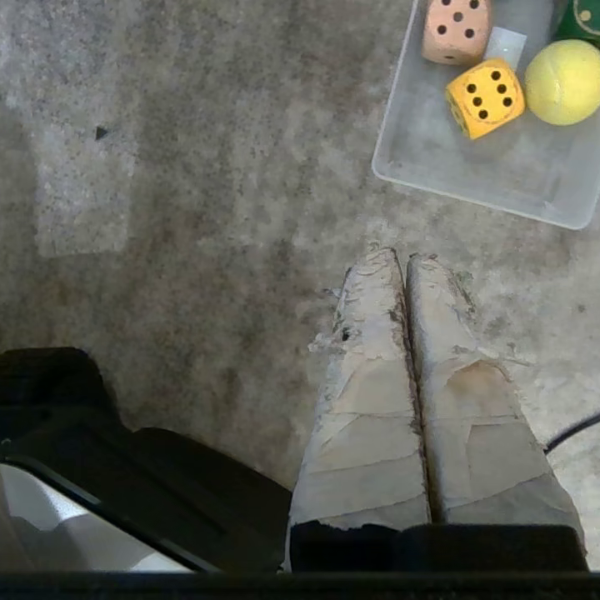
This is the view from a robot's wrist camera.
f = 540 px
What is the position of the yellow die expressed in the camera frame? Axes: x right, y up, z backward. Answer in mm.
(107, 168, -428)
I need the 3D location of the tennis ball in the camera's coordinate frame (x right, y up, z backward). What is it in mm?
(167, 179, -412)
